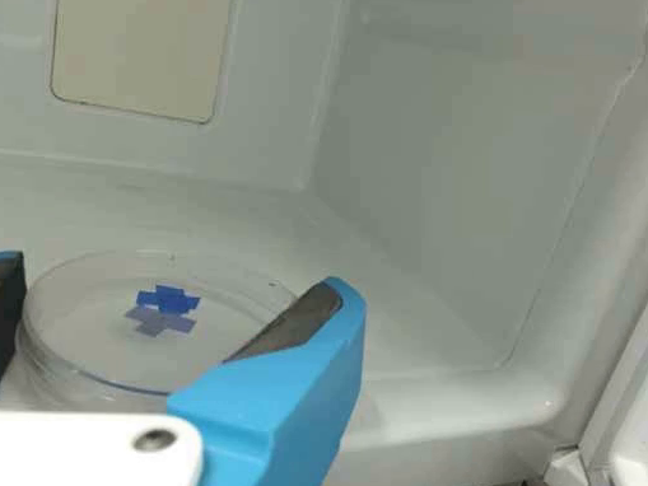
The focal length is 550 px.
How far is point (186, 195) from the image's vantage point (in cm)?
37.2

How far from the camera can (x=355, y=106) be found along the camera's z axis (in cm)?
38.2

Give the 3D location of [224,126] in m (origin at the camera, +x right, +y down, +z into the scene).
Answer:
(-0.072, -0.084, 0.402)

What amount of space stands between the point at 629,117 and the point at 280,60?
10.05 inches

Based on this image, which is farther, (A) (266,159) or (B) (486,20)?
(A) (266,159)

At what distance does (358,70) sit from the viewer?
1.251 ft

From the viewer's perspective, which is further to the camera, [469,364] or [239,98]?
[239,98]

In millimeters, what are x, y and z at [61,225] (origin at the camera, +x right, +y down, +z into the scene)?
(-135, -9, 291)

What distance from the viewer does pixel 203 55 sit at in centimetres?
37.7

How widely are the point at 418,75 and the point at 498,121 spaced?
0.252 feet

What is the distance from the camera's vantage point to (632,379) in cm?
19.6

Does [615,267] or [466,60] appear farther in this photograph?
[466,60]

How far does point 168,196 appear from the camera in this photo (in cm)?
36.2

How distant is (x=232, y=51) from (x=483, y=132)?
0.196m

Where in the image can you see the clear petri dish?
(87, 342)

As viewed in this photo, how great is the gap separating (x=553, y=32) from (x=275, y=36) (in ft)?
0.683

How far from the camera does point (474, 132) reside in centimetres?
27.8

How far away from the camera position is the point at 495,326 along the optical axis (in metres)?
0.254
